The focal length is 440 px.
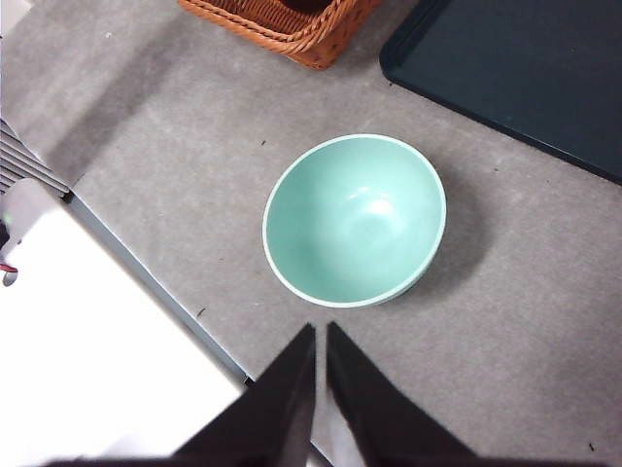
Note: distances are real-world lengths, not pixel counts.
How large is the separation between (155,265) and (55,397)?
133 millimetres

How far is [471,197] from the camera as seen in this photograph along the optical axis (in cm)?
31.5

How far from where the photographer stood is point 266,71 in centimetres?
42.6

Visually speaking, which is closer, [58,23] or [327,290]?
[327,290]

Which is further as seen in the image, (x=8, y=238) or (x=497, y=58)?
(x=8, y=238)

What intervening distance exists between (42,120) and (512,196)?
51.4 centimetres

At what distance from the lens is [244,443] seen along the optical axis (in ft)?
0.228

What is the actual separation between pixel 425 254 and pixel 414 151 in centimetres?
6.8

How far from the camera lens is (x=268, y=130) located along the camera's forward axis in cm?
39.8

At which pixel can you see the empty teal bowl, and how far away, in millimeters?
(355, 220), 335 millimeters

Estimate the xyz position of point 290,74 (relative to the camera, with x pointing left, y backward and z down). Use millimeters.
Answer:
(27, -415, -149)

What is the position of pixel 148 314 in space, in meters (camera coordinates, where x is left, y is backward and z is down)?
(0.142, -0.366, 0.069)

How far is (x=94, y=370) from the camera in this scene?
1.186 ft

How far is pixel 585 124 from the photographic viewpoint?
0.993 ft

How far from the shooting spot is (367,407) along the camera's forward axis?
79 mm

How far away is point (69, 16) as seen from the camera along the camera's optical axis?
58.1 centimetres

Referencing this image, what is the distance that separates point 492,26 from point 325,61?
0.140 m

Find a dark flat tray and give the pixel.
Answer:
(524, 69)

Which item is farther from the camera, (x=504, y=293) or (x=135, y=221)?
(x=135, y=221)
